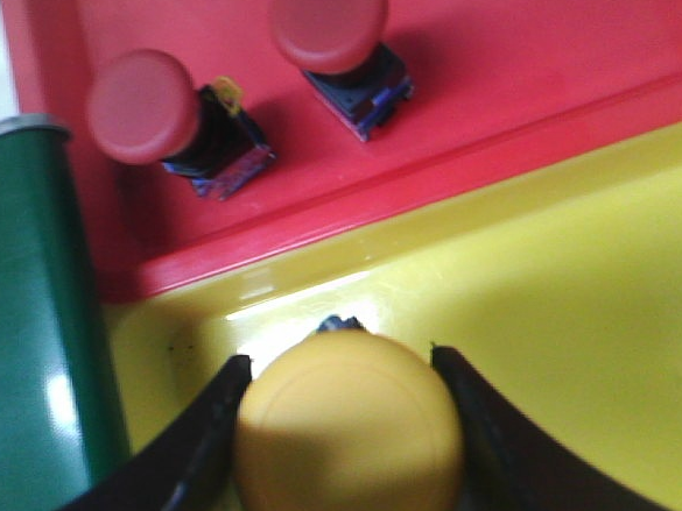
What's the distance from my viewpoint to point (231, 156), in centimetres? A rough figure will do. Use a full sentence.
From the viewpoint of this photo, point (231, 156) is 22 centimeters away.
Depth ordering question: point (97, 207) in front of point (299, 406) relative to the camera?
no
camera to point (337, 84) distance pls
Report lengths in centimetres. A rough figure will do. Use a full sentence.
The range from the camera to point (337, 84) is 20 centimeters.
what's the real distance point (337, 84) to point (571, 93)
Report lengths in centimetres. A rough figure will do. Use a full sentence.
distance from point (337, 84) to point (571, 93) is roughly 10 centimeters
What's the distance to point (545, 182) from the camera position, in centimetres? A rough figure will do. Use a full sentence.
The distance between the lens and point (545, 182) is 22 centimeters.
